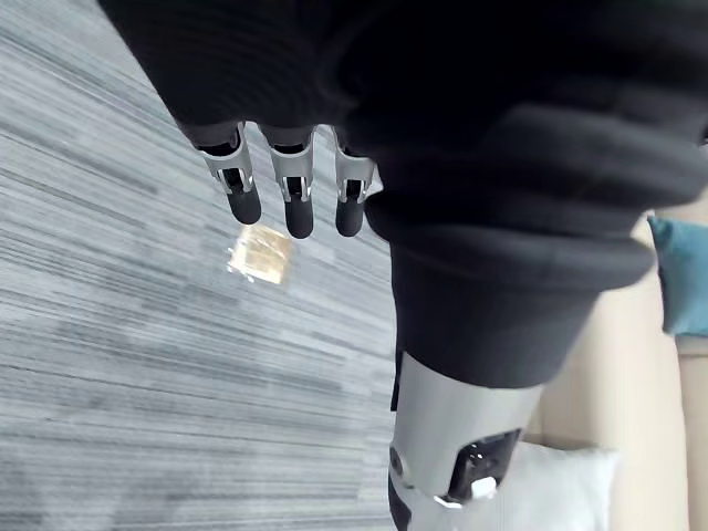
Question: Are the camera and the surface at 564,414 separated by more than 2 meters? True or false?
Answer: False

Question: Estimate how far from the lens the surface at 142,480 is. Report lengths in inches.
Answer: 17 inches

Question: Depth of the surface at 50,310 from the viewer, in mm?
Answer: 413 millimeters

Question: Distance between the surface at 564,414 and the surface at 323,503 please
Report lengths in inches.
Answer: 24 inches

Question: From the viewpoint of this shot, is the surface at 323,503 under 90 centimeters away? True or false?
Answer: True

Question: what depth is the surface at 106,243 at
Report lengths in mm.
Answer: 457 millimeters

